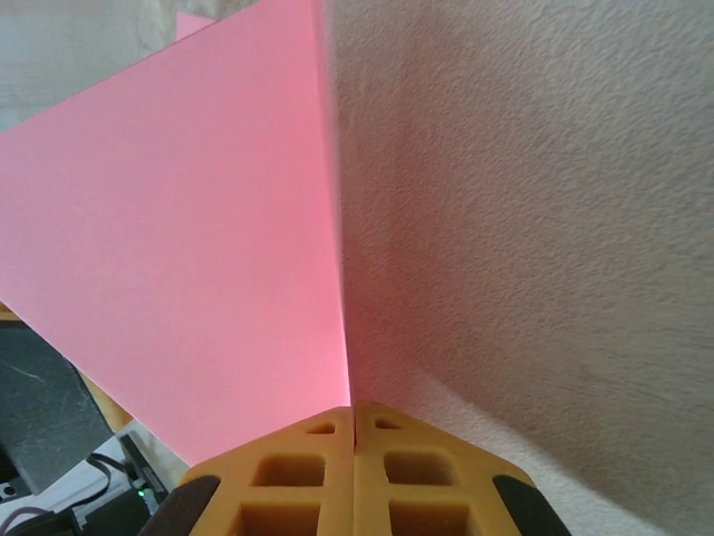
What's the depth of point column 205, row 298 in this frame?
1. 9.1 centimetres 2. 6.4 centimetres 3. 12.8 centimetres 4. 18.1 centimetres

3. 12.8 centimetres

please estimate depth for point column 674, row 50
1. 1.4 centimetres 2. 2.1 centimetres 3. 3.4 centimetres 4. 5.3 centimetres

4. 5.3 centimetres

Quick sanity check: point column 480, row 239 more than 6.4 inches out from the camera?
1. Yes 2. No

2. No

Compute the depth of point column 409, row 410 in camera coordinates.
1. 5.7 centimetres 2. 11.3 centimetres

2. 11.3 centimetres

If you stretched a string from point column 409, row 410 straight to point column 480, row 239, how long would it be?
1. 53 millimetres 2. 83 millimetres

1. 53 millimetres

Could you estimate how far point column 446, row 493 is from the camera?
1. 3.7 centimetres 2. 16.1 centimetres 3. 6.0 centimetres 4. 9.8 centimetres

3. 6.0 centimetres

